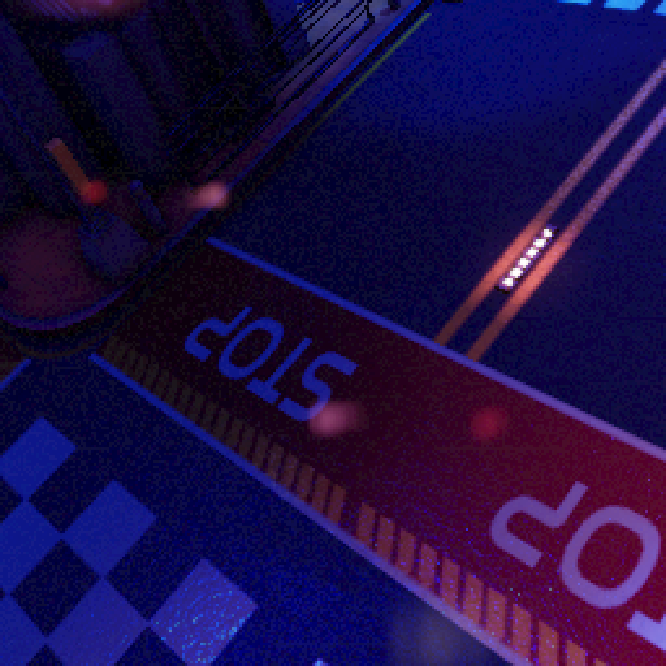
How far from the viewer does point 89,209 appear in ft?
39.7

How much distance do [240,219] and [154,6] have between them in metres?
3.55

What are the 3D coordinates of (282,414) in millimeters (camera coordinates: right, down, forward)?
(-683, 1012, 10539)

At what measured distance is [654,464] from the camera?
350 inches

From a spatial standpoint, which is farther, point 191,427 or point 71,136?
point 71,136

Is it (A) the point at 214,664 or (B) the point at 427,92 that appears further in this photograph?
(B) the point at 427,92

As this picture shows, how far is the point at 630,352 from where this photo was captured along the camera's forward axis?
384 inches

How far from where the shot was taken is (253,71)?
14.5m

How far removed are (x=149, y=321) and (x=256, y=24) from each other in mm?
5693

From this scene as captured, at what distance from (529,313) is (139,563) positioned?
18.3 ft

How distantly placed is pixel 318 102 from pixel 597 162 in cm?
482

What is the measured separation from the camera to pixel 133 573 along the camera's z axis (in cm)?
973

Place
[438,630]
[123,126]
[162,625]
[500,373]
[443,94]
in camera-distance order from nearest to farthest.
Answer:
[438,630] < [162,625] < [500,373] < [123,126] < [443,94]

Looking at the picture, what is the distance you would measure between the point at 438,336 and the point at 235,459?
9.71ft

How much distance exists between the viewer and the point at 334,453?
999 centimetres

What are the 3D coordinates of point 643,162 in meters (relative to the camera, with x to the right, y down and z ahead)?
(4.11, -2.31, 11.46)

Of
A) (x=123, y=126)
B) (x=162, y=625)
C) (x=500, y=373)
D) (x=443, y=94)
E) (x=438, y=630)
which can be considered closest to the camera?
(x=438, y=630)

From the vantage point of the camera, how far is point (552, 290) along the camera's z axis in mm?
10582

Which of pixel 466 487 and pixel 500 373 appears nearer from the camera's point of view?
pixel 466 487

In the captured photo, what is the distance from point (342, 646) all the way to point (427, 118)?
823 centimetres

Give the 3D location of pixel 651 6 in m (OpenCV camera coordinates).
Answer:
(4.99, -5.21, 13.44)

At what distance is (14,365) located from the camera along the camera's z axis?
1250 cm

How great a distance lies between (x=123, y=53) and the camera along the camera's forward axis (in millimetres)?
12217
